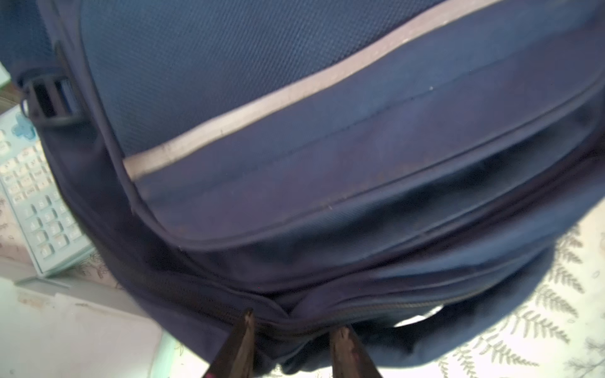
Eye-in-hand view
- Tell me whether the calculator @ [60, 246] is left or right of the end effector. Return JSON.
- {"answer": "left"}
- I want to know the distance between the gripper fingertips and the bag @ [433, 140]. I need it in inches. Return JSON.
- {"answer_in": 3.5}
- How much more must the gripper move forward for its fingers to be level with the calculator @ [60, 246], in inches? Return JSON.
- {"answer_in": 2.7}
